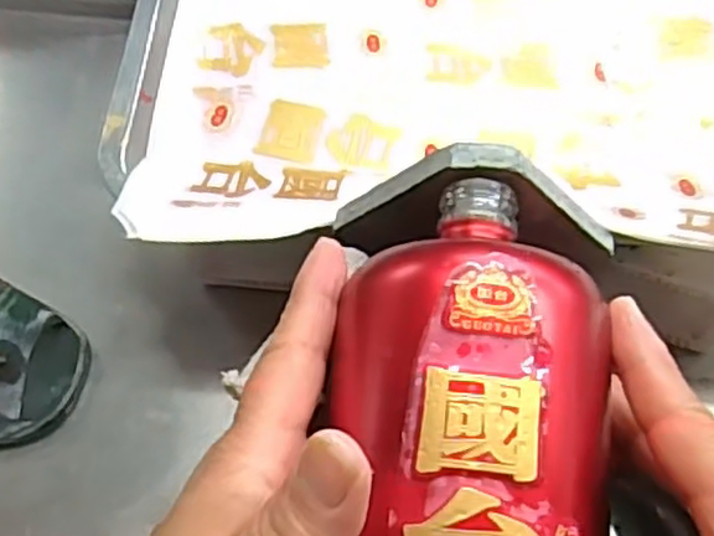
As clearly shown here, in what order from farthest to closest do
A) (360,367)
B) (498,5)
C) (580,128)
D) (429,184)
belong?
(498,5) → (580,128) → (429,184) → (360,367)

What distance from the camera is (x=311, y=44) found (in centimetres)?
40.5

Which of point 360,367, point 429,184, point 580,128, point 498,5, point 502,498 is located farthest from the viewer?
point 498,5

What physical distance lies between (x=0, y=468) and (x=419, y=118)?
0.237 metres

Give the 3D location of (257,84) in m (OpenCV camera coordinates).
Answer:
(-0.045, -0.082, 0.389)

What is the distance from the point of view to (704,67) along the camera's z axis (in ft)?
1.285

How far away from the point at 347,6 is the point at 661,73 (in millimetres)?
153

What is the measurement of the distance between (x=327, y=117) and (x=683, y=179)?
0.158 m

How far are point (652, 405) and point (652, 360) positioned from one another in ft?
0.042

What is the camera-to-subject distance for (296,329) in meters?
0.235

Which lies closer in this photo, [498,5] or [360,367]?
[360,367]

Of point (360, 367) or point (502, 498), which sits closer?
point (502, 498)

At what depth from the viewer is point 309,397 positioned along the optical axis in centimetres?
22.8

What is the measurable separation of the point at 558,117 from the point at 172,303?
19.3 cm

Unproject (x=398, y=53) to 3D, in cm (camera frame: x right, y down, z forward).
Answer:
(2.0, -9.9, 40.1)

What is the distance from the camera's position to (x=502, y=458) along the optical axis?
7.88 inches

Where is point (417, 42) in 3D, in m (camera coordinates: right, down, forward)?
(0.029, -0.105, 0.403)

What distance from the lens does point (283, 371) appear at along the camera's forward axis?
0.228 metres

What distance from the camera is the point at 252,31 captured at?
0.407 m

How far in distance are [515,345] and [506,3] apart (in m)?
0.255

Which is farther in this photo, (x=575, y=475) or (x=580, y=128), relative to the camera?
(x=580, y=128)

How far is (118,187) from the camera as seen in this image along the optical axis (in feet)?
1.114

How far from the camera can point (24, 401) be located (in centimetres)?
35.5
